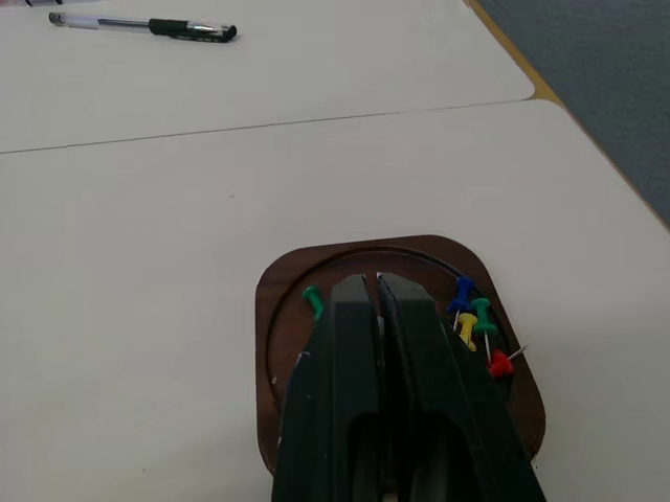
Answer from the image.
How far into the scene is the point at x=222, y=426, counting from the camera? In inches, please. Looks like 5.8in.
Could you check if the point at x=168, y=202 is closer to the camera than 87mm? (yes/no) no
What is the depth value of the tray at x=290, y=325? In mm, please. Around 159mm.
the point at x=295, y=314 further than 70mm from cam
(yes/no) yes
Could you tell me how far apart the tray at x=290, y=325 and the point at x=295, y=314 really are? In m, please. roughly 0.005m
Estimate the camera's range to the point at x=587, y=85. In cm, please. Close to 30.0cm.
